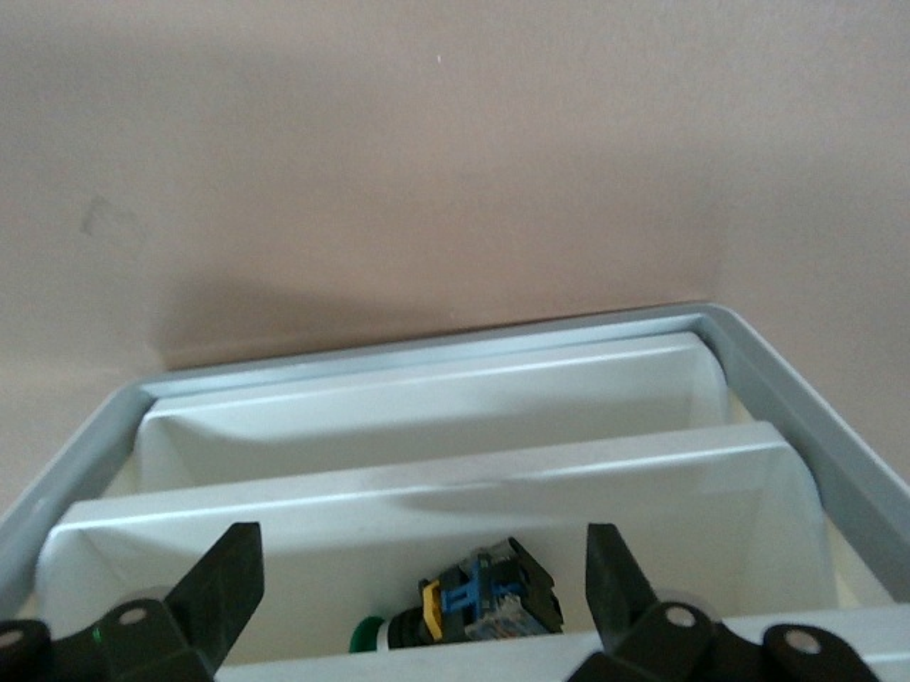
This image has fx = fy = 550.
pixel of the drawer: (428,483)
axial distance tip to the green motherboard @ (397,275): Not in frame
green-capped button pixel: (475,608)
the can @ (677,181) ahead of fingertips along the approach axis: Not in the image
